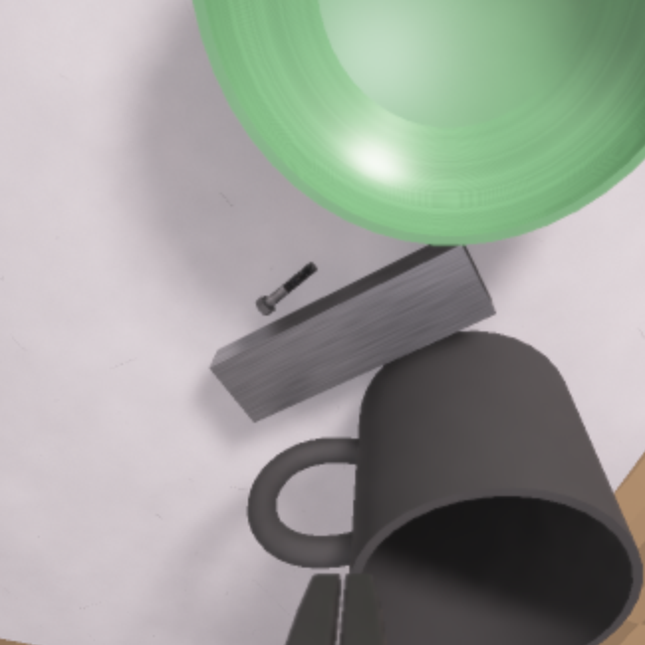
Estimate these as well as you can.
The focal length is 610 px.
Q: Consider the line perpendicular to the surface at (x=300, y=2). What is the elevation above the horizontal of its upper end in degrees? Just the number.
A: 59
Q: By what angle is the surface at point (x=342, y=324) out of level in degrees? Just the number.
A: 0
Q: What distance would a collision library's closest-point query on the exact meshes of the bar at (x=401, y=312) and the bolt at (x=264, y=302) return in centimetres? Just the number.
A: 0.4
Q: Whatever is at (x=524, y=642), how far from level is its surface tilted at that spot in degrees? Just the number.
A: 90
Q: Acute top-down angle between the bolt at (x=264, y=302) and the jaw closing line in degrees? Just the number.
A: 39
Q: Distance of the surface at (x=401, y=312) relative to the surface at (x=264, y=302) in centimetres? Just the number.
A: 5.0
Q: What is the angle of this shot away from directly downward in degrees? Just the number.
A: 29
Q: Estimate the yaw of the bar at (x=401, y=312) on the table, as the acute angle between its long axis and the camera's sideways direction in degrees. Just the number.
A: 31
